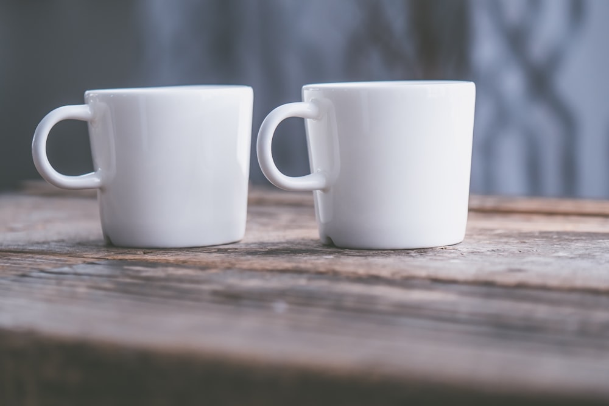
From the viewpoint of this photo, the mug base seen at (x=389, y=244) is 0.600 m away.
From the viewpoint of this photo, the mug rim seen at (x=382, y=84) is 0.642 m away.
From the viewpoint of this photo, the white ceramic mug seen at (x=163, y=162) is 0.613 m away.
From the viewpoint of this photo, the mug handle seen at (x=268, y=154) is 0.600 m away.
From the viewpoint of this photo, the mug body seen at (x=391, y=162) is 0.597 m away.
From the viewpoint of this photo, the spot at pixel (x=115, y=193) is 0.625 m away.
